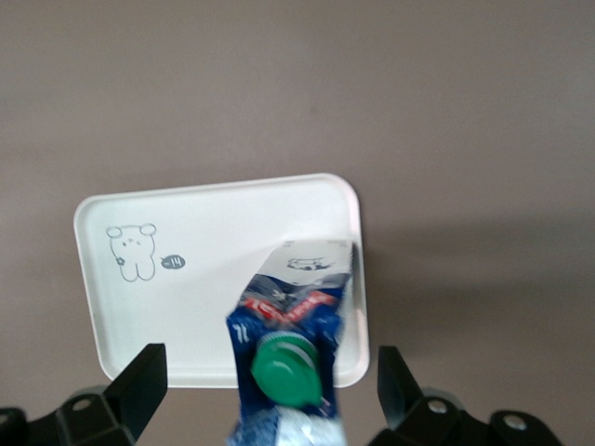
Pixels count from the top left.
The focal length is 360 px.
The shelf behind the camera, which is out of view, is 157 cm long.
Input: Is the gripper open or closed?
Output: The gripper is open.
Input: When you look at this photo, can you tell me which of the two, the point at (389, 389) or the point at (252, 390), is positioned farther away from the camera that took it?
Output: the point at (252, 390)
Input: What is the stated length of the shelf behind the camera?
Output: The shelf is stated to be 157 cm long.
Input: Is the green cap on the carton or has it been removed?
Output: It is on the carton.
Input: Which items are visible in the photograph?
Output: The photograph shows a white tray with a small animal drawing, a blue and white carton with a green cap, and two black gripper fingers on a plain surface.
